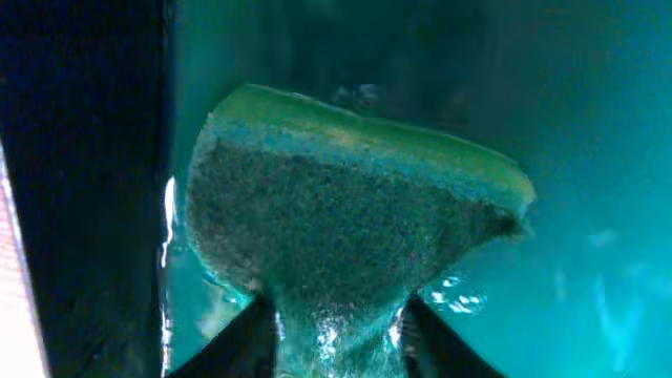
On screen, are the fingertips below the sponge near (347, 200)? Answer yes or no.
Yes

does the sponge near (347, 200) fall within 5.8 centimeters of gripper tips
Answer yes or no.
Yes

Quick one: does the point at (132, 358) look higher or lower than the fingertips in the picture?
Lower

